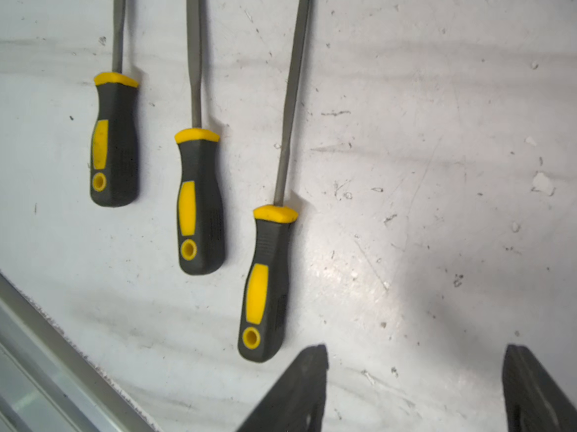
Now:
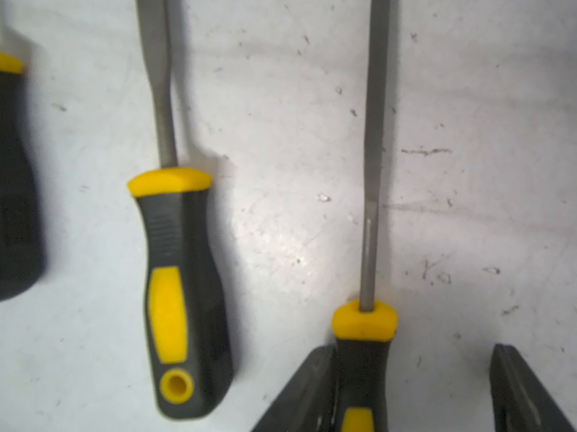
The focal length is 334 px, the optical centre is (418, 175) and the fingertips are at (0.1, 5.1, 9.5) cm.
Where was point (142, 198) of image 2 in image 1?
[180, 144]
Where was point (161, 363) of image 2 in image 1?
[182, 235]
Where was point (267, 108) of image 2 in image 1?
[249, 95]
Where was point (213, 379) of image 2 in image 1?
[210, 251]
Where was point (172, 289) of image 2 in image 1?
[190, 193]
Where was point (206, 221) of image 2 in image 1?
[215, 162]
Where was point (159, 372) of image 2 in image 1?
[181, 241]
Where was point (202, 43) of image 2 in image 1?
[219, 62]
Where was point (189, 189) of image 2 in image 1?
[204, 138]
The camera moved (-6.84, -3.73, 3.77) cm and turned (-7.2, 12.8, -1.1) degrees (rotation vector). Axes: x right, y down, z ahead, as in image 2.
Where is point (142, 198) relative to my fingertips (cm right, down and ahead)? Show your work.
In image 1: (180, 144)
Lens distortion: small
Corrected for the turn = (180, 144) rotated by (7.2, -12.8, 1.1) degrees = (36, 82)
Parallax in y = 82 - 198 = -116 px
Pixels from centre = 82 - 175 = -93 px
Depth = (focal length · move down - pixels from centre · move ahead) / parallax = (334 · (-3.73) - (-93) · 3.77) / (-116) = (-1245.82 - (-350.61)) / (-116) = -895.21 / (-116) = 7.7 cm
Right of the camera = (x - centre x) · depth / focal length = (142 - 418) · 7.7 / 334 = -6.4 cm
Down from the camera = (y - centre y) · depth / focal length = (198 - 175) · 7.7 / 334 = 0.5 cm
Offset = (right, down, depth) - fingertips = (-6.4, 0.5, 7.7) - (0.1, 5.1, 9.5) = (-6.5, -4.6, -1.8) cm
If I closed now, would that point be between the fingertips? no
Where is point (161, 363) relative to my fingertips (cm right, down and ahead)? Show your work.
In image 1: (182, 235)
Lens distortion: small
Corrected for the turn = (182, 235) rotated by (7.2, -12.8, 1.1) degrees = (51, 194)
Parallax in y = 194 - 363 = -169 px
Pixels from centre = 194 - 175 = 19 px
Depth = (focal length · move down - pixels from centre · move ahead) / parallax = (334 · (-3.73) - 19 · 3.77) / (-169) = (-1245.82 - 71.63) / (-169) = -1317.45 / (-169) = 7.8 cm
Right of the camera ≈ -6.0 cm
Down from the camera ≈ 4.1 cm
Offset = (right, down, depth) - fingertips = (-6.0, 4.1, 7.8) - (0.1, 5.1, 9.5) = (-6.1, -1.0, -1.7) cm
If I closed now, would that point be between the fingertips? no
